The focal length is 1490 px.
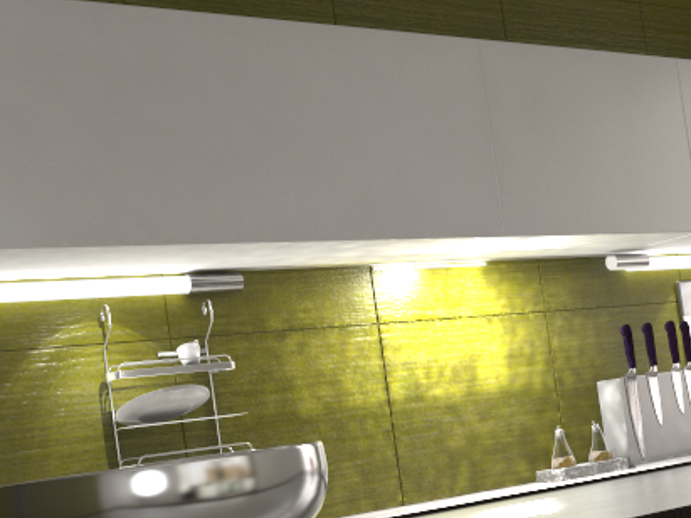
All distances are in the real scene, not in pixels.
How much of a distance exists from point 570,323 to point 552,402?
0.71ft

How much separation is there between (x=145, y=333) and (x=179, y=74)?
54cm

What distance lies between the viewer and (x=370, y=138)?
3.03 m

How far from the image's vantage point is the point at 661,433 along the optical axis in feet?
11.9

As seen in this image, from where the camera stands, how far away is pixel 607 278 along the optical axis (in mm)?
3831

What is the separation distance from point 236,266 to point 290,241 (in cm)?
28

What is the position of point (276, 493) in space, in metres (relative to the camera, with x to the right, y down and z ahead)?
(-0.06, 0.19, 1.23)

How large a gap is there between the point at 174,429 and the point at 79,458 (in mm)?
208

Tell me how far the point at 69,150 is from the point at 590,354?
1.60 meters

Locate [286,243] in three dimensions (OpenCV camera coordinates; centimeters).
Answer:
(-11, -3, 288)

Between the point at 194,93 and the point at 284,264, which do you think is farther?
the point at 284,264

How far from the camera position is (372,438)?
331 centimetres

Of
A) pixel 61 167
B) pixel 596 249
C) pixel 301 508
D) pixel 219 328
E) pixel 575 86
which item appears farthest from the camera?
pixel 596 249

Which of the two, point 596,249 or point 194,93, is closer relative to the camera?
point 194,93

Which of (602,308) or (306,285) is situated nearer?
(306,285)

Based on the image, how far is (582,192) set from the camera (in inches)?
132

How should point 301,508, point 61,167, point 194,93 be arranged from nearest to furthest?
point 301,508, point 61,167, point 194,93

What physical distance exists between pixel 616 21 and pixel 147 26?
1.66m

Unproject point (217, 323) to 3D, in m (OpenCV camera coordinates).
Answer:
(-0.26, 0.14, 3.14)

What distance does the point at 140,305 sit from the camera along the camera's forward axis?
9.99ft

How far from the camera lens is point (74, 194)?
2.64 metres

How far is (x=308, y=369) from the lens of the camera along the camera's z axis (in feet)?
10.6

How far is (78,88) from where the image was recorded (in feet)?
8.78
